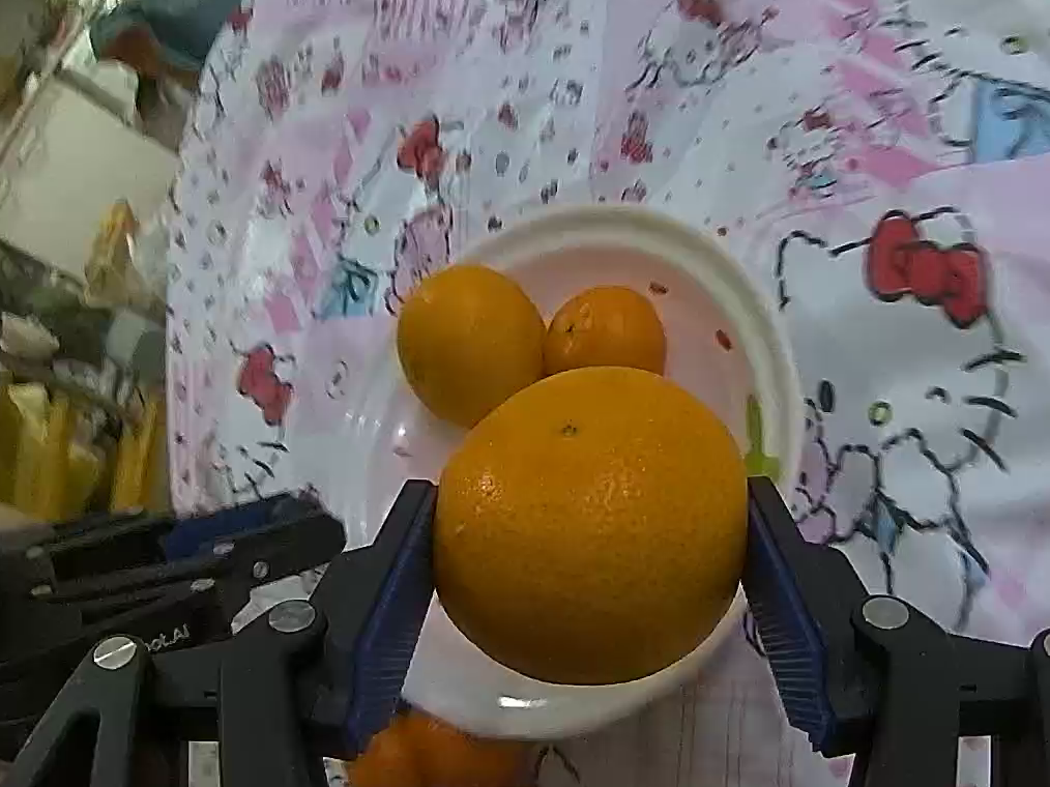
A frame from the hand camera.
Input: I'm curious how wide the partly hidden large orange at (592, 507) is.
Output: 52 millimetres
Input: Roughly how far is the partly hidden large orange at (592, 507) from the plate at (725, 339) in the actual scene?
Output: 123 millimetres
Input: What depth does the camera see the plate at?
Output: 209 millimetres
